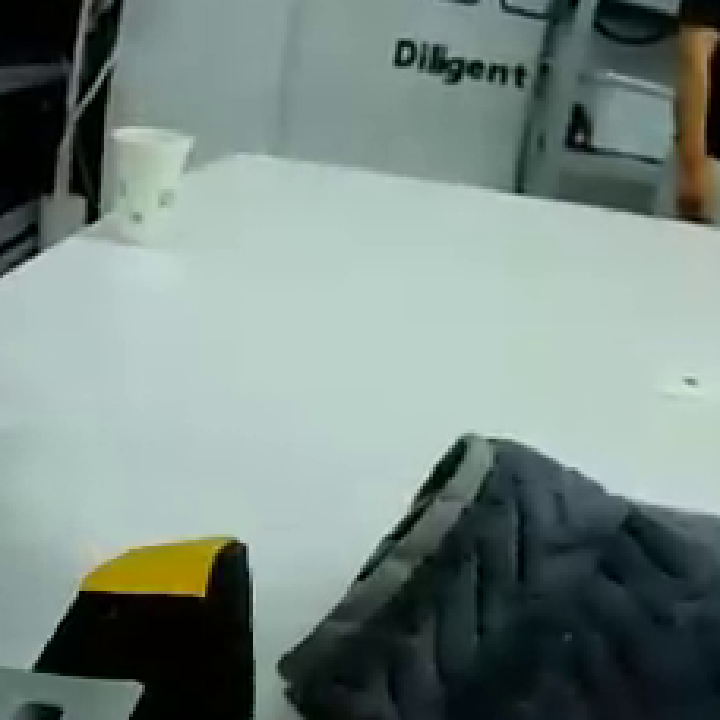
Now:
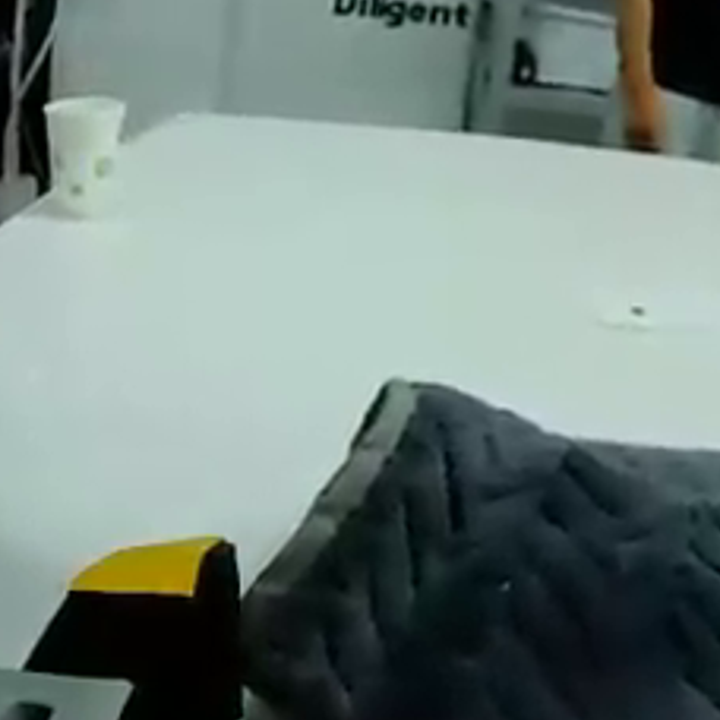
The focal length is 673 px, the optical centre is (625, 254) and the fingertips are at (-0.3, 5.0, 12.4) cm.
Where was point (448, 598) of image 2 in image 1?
[510, 645]
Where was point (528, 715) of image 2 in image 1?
out of view
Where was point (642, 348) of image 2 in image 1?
[694, 417]
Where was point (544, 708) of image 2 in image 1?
out of view
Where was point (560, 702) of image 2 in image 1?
out of view
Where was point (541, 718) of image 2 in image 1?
out of view
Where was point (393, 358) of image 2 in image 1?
[456, 408]
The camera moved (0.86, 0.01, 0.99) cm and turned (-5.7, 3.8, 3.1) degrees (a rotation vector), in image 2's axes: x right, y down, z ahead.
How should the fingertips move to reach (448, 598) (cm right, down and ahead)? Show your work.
In image 1: (510, 645)
Lens distortion: too large to triangulate
Depth by eye ≈ 15.5 cm
Right of the camera ≈ -4.6 cm
Down from the camera ≈ 9.0 cm
From the fingertips = (right, down, depth) − fingertips = (-4.6, 9.0, 15.5) − (-0.3, 5.0, 12.4) = (-4.3, 4.0, 3.1) cm
Is that point where the fingertips would close? no
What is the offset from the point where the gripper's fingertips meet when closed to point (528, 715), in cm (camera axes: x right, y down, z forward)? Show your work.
In image 1: out of view, so can't triangulate
Depth by eye ≈ 13.5 cm
Right of the camera ≈ -2.3 cm
Down from the camera ≈ 11.3 cm
From the fingertips = (right, down, depth) − fingertips = (-2.3, 11.3, 13.5) − (-0.3, 5.0, 12.4) = (-2.0, 6.3, 1.1) cm
Is that point where the fingertips would close? no
